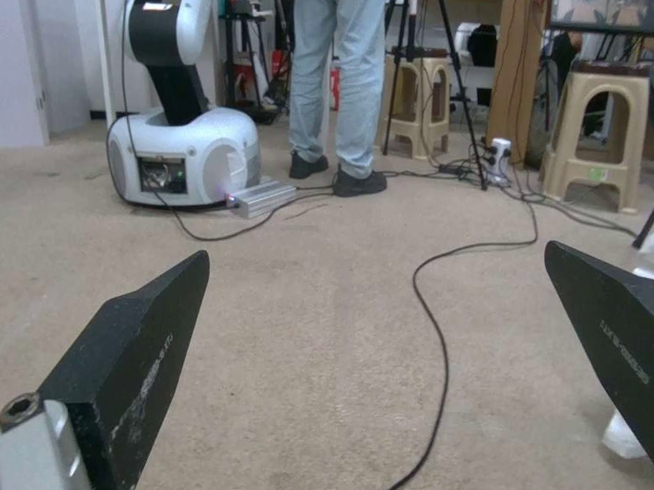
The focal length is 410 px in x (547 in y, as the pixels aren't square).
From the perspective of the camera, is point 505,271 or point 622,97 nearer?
point 505,271

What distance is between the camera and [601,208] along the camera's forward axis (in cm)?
169.1

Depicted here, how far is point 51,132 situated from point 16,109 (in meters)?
0.306

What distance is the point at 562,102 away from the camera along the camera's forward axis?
1890 millimetres

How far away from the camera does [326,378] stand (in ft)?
2.687

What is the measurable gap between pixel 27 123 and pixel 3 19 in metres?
0.388

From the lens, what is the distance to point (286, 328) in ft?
3.129

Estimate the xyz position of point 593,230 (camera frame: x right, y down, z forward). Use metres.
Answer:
(1.023, -0.041, 1.499)

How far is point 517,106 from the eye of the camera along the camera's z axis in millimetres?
2252

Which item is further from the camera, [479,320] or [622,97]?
[622,97]

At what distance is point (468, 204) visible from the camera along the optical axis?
1.698 meters

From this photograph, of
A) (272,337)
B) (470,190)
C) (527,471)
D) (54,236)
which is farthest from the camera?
(470,190)

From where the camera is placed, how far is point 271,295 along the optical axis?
3.507 ft

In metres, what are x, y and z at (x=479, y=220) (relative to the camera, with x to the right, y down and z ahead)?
(0.591, -0.070, 1.542)

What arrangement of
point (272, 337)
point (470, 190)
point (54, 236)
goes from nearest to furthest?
point (272, 337)
point (54, 236)
point (470, 190)

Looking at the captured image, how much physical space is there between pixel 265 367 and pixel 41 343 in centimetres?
48.8

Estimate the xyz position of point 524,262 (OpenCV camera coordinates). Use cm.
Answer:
(62.9, 4.2, 125.6)

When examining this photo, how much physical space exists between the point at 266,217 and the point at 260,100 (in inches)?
67.39

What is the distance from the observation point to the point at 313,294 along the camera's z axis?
1073 millimetres

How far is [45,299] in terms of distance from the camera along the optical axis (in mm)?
1029

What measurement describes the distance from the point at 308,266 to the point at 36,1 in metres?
2.271

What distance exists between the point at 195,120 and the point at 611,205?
1.785 meters

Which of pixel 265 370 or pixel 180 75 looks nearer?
pixel 265 370
